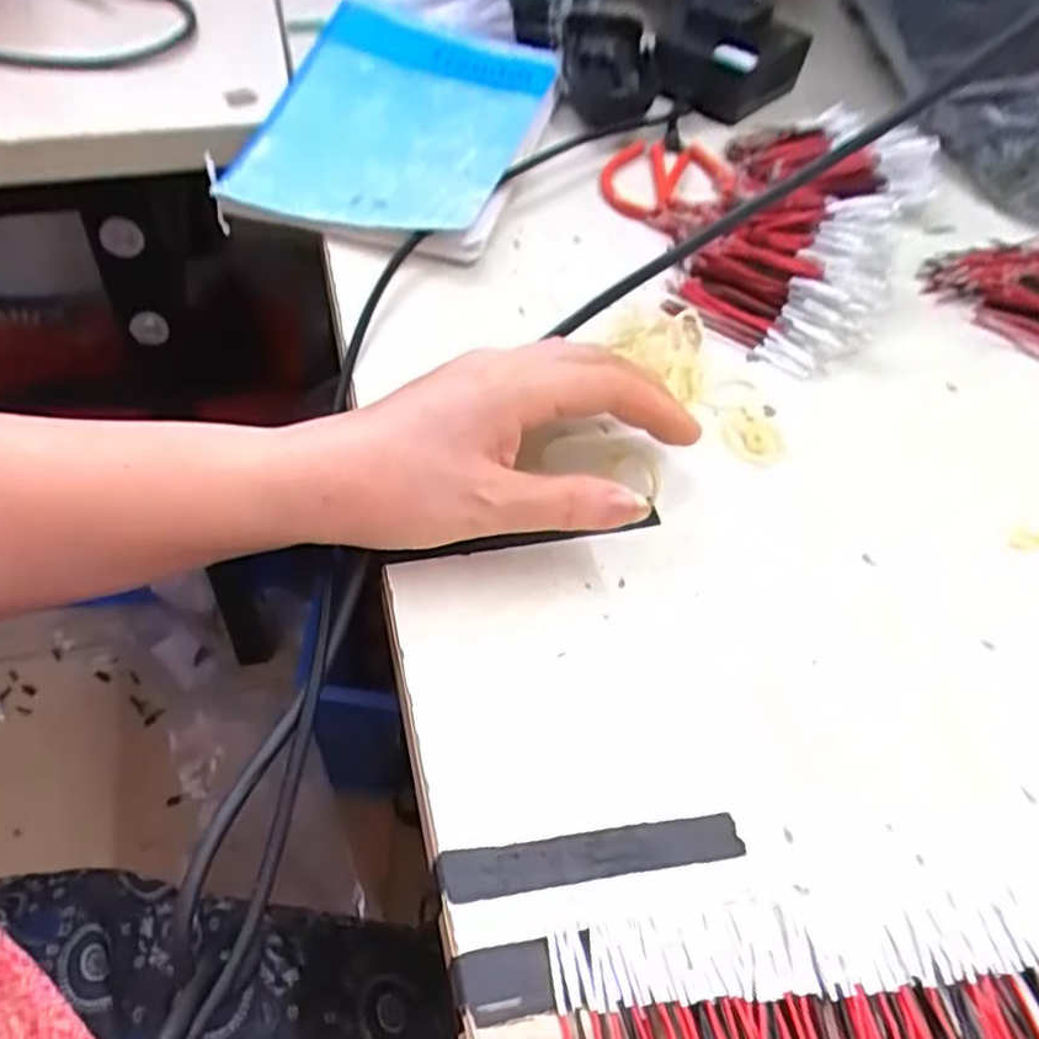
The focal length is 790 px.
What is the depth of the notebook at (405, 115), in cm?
48.6
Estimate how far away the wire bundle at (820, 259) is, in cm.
43.1
